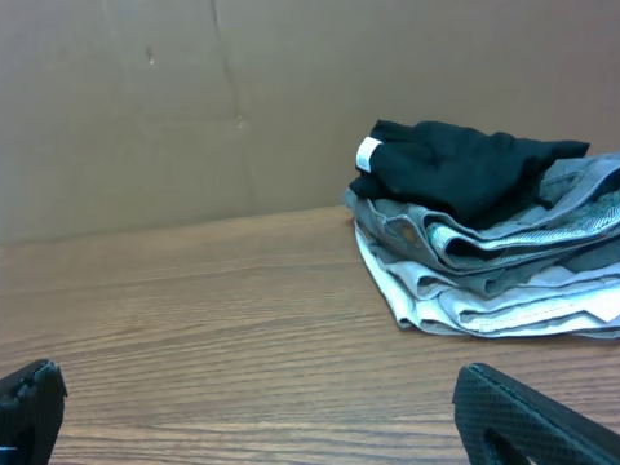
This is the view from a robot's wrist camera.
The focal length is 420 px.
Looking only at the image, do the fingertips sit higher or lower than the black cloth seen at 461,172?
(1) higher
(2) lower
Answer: 2
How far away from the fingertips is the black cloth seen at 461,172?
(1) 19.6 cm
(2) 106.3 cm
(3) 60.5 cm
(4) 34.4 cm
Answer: 4
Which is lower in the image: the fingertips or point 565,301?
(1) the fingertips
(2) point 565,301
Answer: 1
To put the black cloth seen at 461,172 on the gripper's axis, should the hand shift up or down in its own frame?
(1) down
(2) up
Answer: 1
